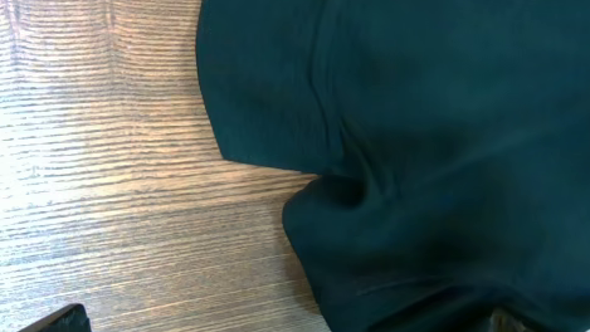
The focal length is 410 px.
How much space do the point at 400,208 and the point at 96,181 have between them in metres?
0.155

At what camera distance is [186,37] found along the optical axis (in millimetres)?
189

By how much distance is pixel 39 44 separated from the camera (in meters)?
0.170

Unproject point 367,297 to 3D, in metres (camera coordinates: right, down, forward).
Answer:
(0.040, 0.072, 0.222)

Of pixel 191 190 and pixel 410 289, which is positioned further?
pixel 410 289

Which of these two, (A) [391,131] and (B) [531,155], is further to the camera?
(B) [531,155]

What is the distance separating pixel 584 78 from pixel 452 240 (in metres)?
0.146

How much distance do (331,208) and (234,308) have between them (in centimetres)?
7.1

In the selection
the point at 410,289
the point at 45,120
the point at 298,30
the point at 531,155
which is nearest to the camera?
the point at 45,120

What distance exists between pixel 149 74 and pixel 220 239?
84mm

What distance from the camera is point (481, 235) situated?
0.248 m

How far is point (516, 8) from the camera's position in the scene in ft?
0.818

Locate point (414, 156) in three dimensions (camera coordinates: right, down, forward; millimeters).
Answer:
(67, -5, 230)

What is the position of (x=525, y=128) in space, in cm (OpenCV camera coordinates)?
(14.5, -2.3, 25.8)

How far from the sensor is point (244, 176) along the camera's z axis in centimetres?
20.2

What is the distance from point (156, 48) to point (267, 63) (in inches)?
2.03

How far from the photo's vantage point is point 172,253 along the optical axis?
0.193 metres

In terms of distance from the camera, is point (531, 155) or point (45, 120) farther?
point (531, 155)

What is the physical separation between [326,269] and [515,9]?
193mm

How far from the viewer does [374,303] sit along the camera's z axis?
0.224m

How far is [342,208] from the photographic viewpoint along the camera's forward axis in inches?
8.40

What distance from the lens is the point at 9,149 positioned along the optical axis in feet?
0.553

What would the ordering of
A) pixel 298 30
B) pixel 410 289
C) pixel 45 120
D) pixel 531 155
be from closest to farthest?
pixel 45 120 → pixel 298 30 → pixel 410 289 → pixel 531 155
